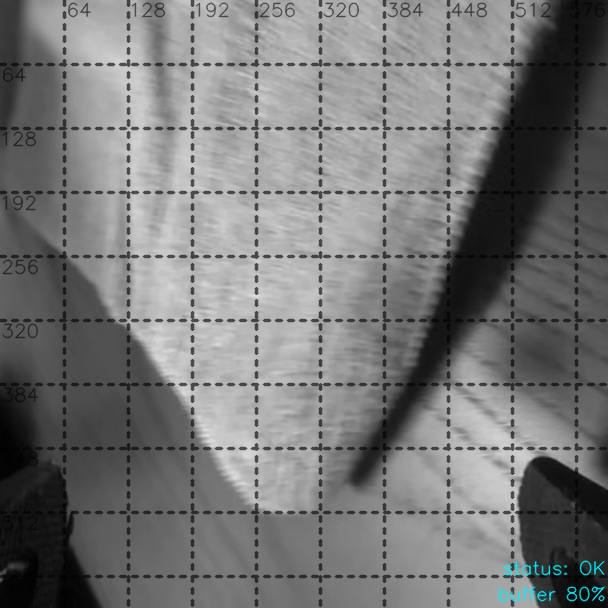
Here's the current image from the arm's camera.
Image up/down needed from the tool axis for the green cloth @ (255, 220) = up
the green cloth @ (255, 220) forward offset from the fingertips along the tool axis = 9 centimetres
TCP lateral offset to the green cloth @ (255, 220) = left: 1 centimetre
